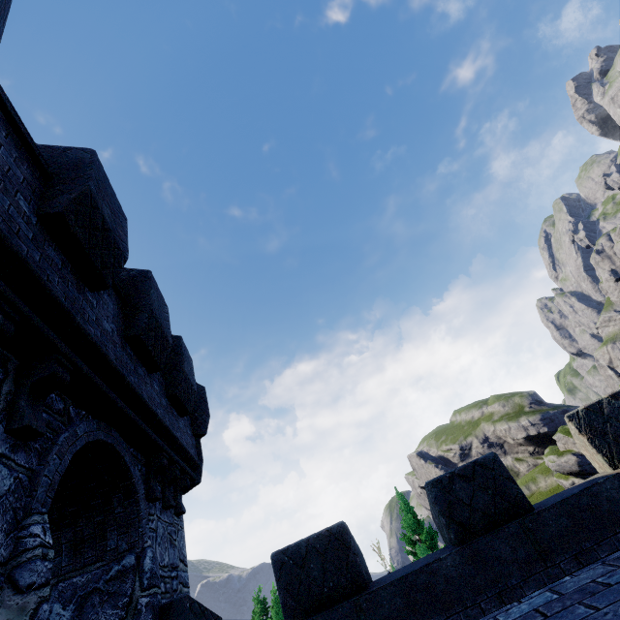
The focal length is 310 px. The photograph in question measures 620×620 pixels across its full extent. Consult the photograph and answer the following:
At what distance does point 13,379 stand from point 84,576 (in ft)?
13.2

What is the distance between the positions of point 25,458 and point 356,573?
15.6 feet

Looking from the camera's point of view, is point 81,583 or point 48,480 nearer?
point 48,480

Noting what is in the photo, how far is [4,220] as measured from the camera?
10.1ft

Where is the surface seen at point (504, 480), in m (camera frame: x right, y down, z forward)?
(3.19, 2.80, 5.10)

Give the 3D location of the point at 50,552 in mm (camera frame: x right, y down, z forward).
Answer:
(-2527, 2367, 3023)

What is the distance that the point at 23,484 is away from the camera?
317cm

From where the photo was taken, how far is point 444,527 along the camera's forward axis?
511 centimetres

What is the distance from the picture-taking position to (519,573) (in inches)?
170

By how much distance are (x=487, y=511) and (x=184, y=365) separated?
7.12 m

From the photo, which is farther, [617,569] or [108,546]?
[108,546]

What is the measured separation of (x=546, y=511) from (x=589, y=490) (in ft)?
2.42

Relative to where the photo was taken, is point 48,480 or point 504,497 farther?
point 504,497

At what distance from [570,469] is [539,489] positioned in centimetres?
1366

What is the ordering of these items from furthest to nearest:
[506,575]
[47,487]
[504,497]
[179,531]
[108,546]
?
[179,531], [108,546], [504,497], [506,575], [47,487]

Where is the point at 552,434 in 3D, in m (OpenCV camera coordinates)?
(49.34, 25.31, 63.03)

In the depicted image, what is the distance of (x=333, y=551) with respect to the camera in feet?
16.4

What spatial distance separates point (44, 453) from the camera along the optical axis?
11.7ft

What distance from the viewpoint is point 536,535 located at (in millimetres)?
4516

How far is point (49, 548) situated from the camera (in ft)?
9.98

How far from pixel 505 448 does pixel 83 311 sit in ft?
283

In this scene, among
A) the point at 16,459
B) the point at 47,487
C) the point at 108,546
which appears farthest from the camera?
the point at 108,546

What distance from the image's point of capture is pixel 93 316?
181 inches
